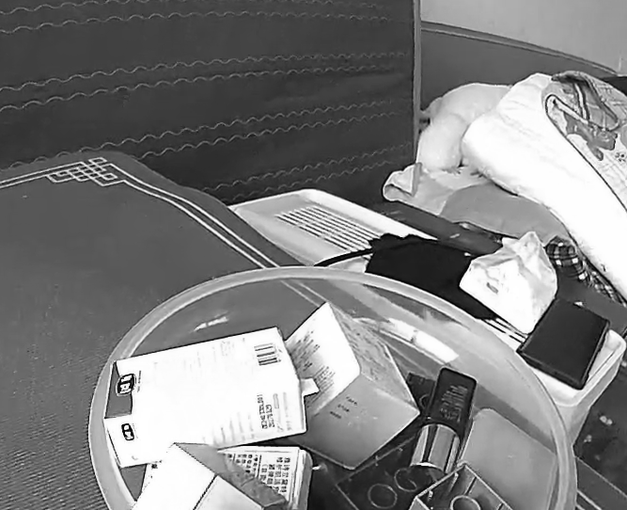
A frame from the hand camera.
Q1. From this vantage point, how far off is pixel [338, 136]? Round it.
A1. Looks like 107 centimetres.

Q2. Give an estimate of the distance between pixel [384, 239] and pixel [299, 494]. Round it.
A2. I get 56 centimetres.

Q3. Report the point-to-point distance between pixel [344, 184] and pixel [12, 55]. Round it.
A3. Best guess: 66 centimetres.

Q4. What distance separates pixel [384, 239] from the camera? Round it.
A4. I'd say 73 centimetres.

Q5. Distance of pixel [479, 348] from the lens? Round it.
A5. Roughly 31 centimetres from the viewpoint.

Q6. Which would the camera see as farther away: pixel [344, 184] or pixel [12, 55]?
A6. The more distant is pixel [344, 184].

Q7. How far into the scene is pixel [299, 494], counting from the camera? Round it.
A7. Around 19 centimetres.

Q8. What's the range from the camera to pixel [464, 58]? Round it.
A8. About 155 centimetres.

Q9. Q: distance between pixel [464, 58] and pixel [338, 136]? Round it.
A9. Straight line: 71 centimetres.

